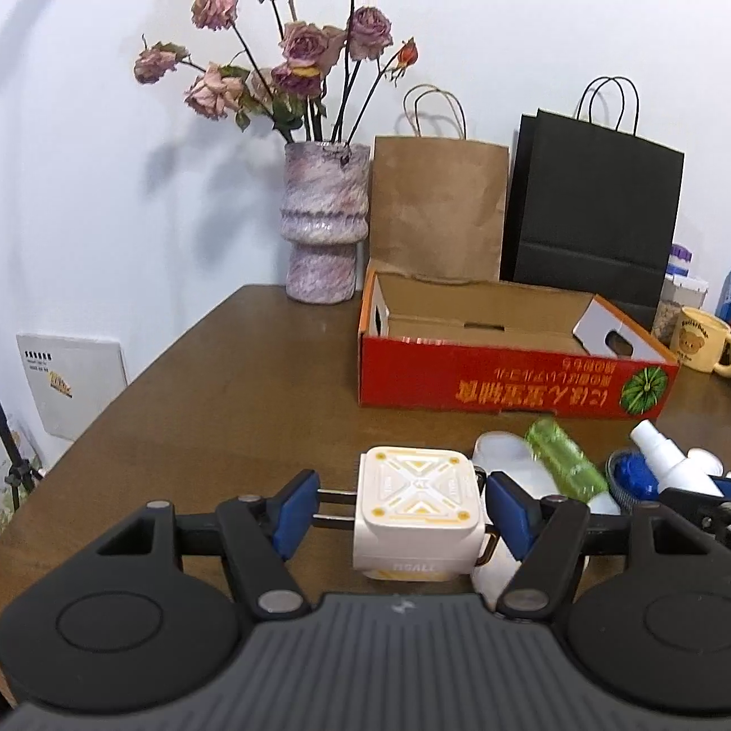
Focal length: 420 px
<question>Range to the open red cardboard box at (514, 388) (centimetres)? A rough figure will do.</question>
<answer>37</answer>
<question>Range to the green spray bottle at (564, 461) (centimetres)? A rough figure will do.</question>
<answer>29</answer>
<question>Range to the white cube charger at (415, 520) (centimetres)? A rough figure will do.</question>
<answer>12</answer>
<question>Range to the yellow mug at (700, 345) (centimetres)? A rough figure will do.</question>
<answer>53</answer>
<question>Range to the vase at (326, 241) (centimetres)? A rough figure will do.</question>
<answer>56</answer>
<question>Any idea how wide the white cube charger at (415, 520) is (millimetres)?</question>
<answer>40</answer>
